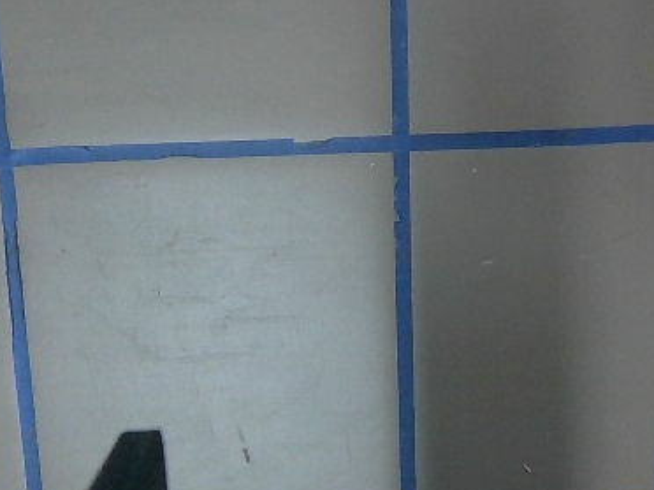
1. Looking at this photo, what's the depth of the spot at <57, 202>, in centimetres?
51.5 cm
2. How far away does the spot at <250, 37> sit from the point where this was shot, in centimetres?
49.3 cm
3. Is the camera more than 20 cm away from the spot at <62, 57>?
yes
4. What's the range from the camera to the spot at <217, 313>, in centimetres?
52.0 cm
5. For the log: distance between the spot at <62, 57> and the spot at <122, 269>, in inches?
5.3 in
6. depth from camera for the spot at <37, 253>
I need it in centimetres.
52.1 cm
